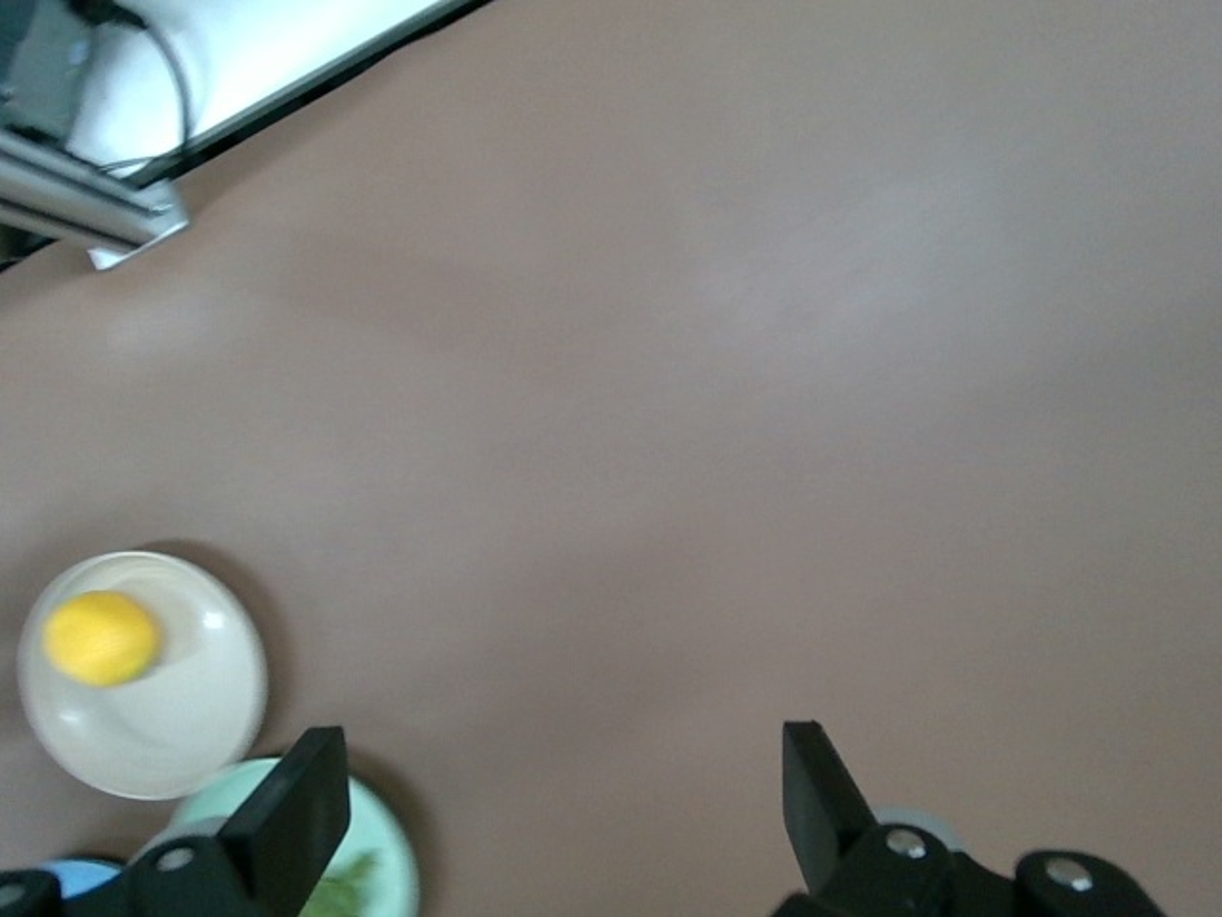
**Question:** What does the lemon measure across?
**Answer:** approx. 78 mm

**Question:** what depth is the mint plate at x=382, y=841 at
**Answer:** approx. 583 mm

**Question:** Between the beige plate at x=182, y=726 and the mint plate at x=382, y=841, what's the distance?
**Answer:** approx. 188 mm

